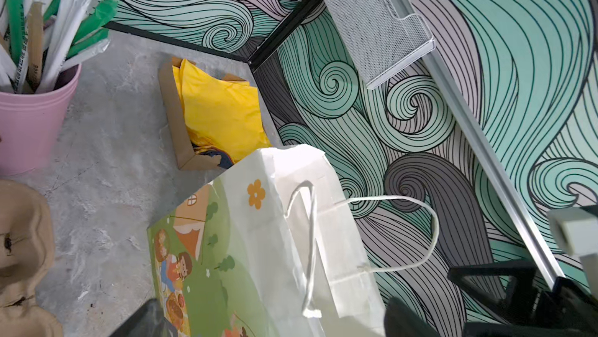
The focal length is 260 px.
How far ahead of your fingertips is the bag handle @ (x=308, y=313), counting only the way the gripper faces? 6.3cm
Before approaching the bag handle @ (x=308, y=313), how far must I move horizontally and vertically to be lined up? 2.7cm to the right, 9.4cm down
